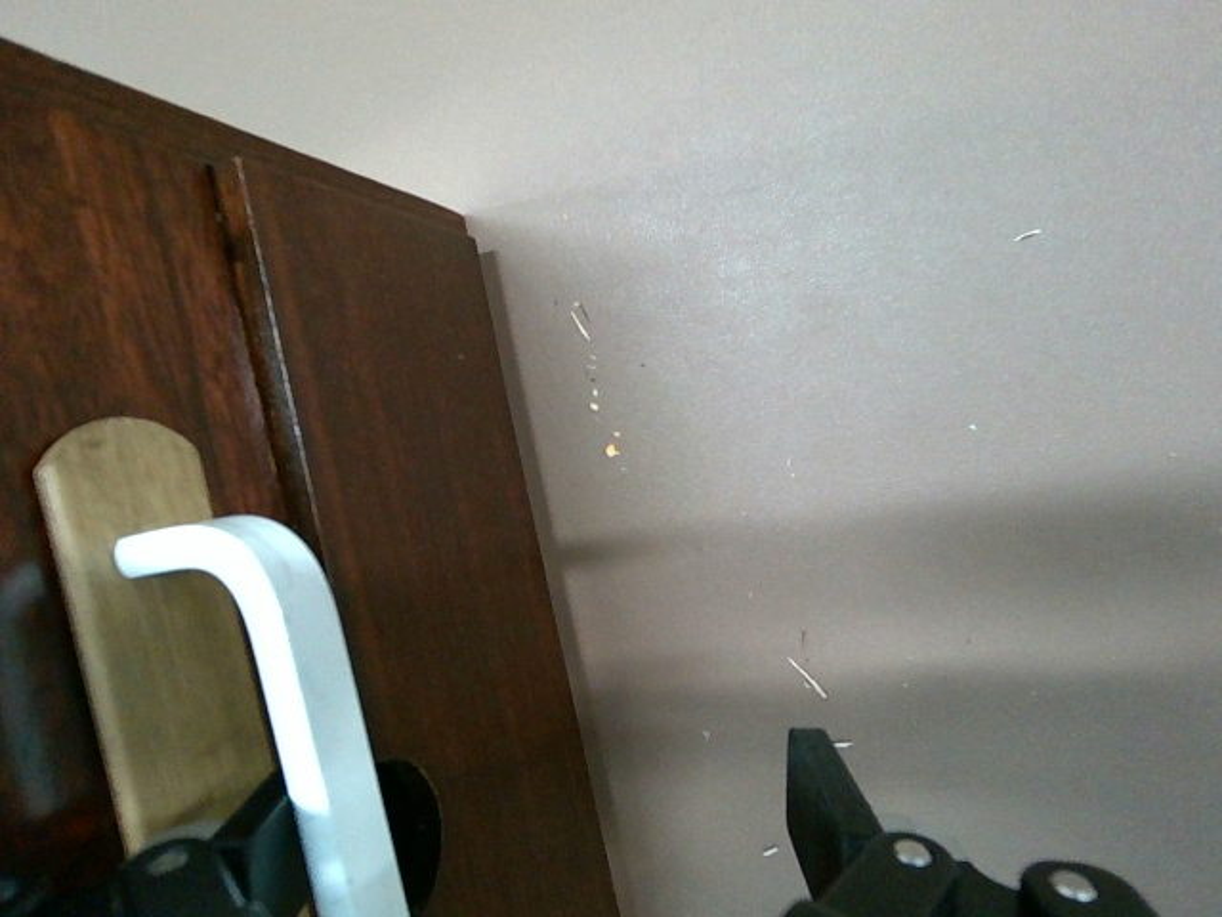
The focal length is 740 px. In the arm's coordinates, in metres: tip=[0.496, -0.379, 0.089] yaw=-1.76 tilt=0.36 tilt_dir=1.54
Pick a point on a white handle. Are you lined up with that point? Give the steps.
White handle: pixel (264, 564)
Where the gripper would land: (689, 604)
Offset right in the picture ≈ -0.030 m
Offset up in the picture ≈ 0.053 m
Picture right, in the arm's axes = (cos(yaw), sin(yaw)) = (cos(-1.76), sin(-1.76)) = (-0.188, -0.982)
Picture up, in the arm's axes = (-sin(yaw), cos(yaw)) = (0.982, -0.188)
Move = offset right × picture right + offset up × picture up = -0.030 × (-0.188, -0.982) + 0.053 × (0.982, -0.188) = (0.058, 0.019) m
New position = tip + move = (0.496, -0.379) + (0.058, 0.019) = (0.554, -0.360) m
Distance to move = √(0.058² + 0.019²) = 0.061 m
Lined up (within 0.02 m)? 0.061 ≥ 0.02, so no
